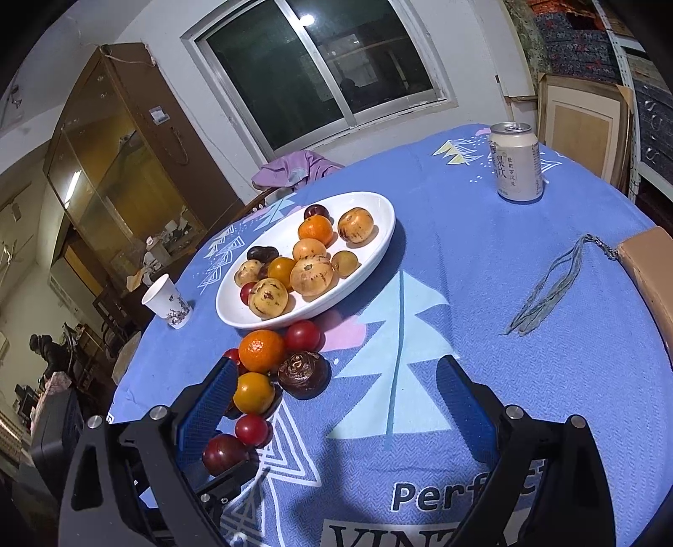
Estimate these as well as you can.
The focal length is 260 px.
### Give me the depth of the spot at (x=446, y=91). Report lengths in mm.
999 mm

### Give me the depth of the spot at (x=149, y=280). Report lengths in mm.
1245 mm

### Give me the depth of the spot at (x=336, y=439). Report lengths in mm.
163 mm

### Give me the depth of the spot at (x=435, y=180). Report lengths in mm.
366 mm

